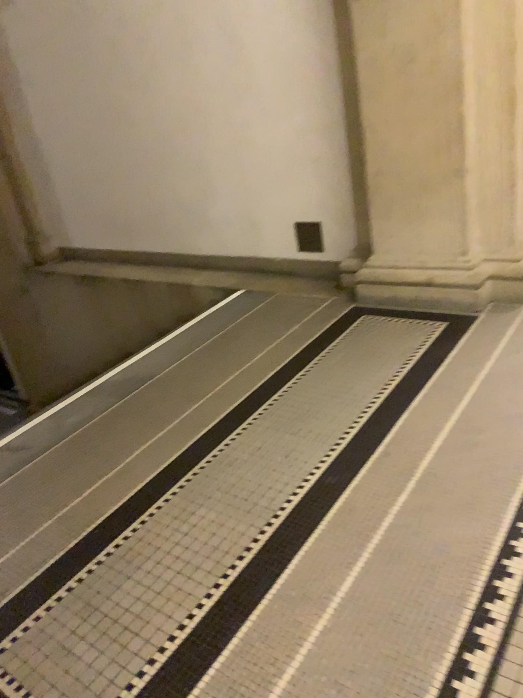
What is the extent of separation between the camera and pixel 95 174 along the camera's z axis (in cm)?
493

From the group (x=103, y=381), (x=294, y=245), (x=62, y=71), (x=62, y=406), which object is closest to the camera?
(x=62, y=406)

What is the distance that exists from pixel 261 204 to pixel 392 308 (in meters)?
1.31

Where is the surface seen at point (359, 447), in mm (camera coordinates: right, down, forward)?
(376, 399, 2178)

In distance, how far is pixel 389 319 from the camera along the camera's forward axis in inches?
125

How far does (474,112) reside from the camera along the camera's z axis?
279 cm

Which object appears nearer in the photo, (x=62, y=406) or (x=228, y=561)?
(x=228, y=561)

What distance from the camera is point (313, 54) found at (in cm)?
332

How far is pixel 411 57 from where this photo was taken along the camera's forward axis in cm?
276

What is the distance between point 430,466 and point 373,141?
1.83 meters

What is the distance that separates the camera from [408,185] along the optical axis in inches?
120

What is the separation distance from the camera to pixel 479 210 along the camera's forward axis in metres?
3.02

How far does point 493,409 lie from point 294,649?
124cm

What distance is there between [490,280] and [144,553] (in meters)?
2.21

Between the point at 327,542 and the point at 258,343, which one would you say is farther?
the point at 258,343

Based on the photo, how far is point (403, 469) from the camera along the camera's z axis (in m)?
2.03

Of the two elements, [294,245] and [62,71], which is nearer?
[294,245]

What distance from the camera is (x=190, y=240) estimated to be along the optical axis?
460 cm

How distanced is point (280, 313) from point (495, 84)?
1.65 m

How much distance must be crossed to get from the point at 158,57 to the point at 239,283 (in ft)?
5.45

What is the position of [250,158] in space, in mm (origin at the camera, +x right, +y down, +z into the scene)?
(-65, -1246, 3922)

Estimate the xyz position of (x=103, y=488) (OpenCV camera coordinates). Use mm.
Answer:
(-608, 568, 2234)

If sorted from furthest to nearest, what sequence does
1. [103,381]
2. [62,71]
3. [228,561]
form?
1. [62,71]
2. [103,381]
3. [228,561]
